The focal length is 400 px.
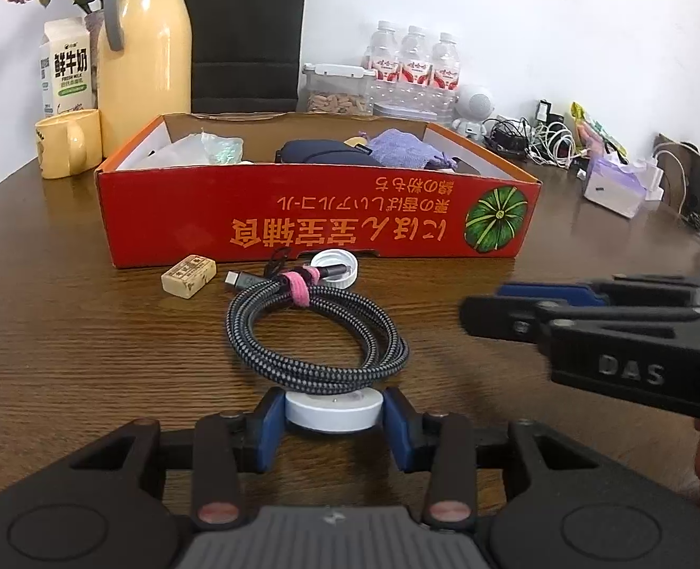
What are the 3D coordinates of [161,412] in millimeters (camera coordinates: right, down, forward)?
(-84, 57, 156)

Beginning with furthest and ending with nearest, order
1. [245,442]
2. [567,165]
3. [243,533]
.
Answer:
[567,165]
[245,442]
[243,533]

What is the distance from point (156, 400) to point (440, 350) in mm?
151

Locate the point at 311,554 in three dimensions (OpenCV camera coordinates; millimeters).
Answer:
(-5, 40, 48)

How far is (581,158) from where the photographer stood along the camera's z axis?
2.501 ft

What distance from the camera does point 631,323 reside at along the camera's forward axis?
0.324ft

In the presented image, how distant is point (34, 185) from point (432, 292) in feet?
1.64

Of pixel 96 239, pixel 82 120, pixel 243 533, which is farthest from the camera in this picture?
pixel 82 120

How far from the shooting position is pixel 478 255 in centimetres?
31.4

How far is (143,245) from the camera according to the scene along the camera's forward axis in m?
0.24

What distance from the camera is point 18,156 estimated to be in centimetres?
60.3

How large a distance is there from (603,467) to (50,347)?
249 millimetres

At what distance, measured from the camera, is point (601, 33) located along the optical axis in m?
0.70

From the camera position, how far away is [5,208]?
1.062 feet

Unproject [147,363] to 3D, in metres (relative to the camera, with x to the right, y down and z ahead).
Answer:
(-0.102, 0.039, 0.179)

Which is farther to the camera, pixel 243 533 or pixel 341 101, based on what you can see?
pixel 341 101

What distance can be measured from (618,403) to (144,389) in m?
0.26

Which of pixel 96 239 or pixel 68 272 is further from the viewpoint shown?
pixel 96 239

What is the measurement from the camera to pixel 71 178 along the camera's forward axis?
39.9cm

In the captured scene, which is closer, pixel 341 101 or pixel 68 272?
pixel 68 272

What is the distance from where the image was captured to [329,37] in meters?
0.65

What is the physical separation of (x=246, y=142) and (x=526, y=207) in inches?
12.27

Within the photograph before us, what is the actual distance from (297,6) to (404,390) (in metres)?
0.60
